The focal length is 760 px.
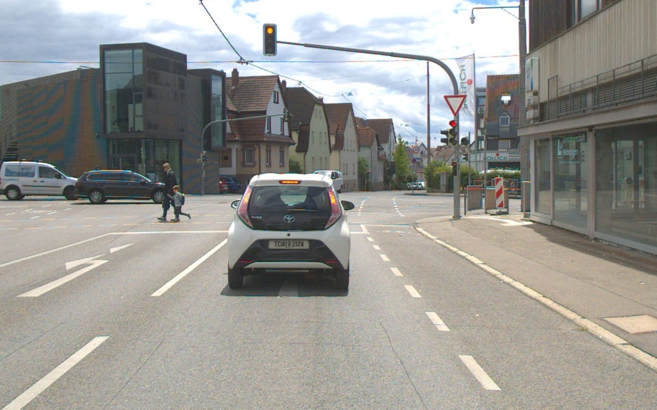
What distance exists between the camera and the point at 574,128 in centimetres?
1658

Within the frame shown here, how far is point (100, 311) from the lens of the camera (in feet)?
27.4

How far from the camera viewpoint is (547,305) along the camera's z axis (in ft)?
29.8

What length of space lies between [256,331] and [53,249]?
9.91 meters

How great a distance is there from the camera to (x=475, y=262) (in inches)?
525

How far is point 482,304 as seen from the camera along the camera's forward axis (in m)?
9.14

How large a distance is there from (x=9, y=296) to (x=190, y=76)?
166 ft

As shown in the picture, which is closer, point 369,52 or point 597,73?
point 597,73

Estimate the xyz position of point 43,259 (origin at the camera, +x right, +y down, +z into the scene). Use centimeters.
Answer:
(-516, 94, 1397)

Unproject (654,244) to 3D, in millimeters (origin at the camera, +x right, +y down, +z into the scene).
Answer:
(5772, 669, 13254)

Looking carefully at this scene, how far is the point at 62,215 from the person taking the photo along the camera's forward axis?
2897cm

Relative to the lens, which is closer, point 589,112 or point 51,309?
point 51,309

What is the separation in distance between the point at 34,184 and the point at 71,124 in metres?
17.4

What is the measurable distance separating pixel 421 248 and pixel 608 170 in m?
6.76

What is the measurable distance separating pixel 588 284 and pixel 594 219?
20.5 ft

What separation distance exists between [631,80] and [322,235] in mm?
7584

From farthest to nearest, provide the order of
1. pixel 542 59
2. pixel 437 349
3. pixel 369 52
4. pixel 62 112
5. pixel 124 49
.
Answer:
pixel 62 112, pixel 124 49, pixel 369 52, pixel 542 59, pixel 437 349

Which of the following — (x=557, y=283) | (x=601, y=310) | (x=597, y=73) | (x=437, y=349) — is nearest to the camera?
(x=437, y=349)

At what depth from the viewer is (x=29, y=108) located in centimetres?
5965

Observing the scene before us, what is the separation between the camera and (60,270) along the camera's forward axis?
12017mm

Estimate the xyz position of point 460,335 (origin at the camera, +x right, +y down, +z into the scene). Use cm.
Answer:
(126, 119, 724)

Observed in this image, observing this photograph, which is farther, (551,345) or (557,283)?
(557,283)

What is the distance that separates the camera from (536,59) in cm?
1965
